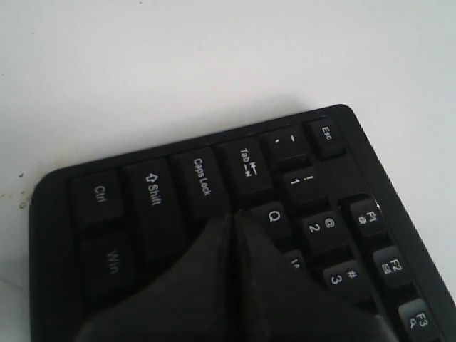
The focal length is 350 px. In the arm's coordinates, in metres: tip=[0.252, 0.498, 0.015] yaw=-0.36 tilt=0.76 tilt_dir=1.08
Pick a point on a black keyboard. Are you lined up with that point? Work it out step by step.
Black keyboard: at (107, 214)
Spot straight below the gripper: (222, 263)
Offset right in the picture ≈ -0.044 m
Offset up in the picture ≈ 0.014 m
Picture right, in the arm's axes = (cos(yaw), sin(yaw)) = (cos(-0.36), sin(-0.36)) = (0.936, -0.352)
Picture up, in the arm's axes = (-sin(yaw), cos(yaw)) = (0.352, 0.936)
Move = offset right · picture right + offset up · picture up = -0.044 · (0.936, -0.352) + 0.014 · (0.352, 0.936) = (-0.036, 0.029) m
Goal = tip + move = (0.252, 0.498) + (-0.036, 0.029) = (0.216, 0.527) m
Length of the move = √((-0.036)² + 0.029²) = 0.046 m
Lined up (within 0.02 m)? 0.046 ≥ 0.02, so no
